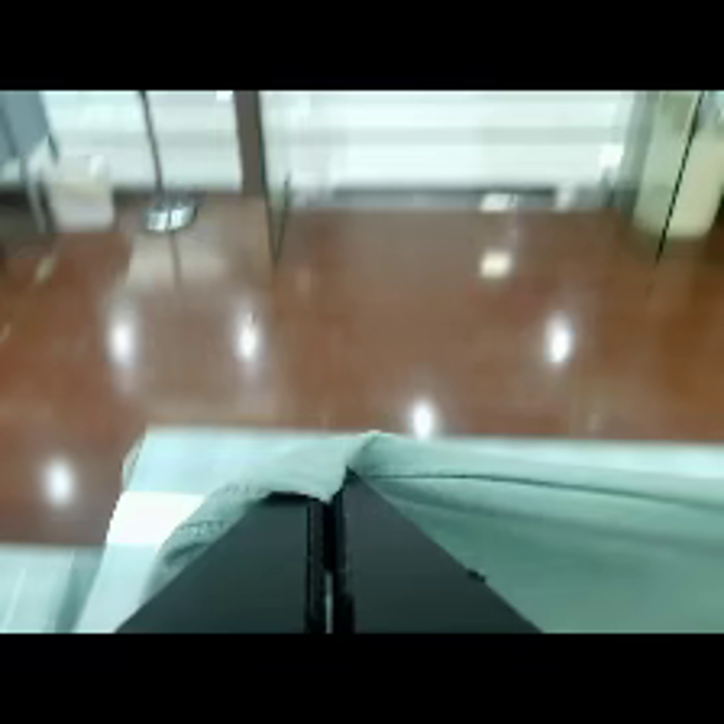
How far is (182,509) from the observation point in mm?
911
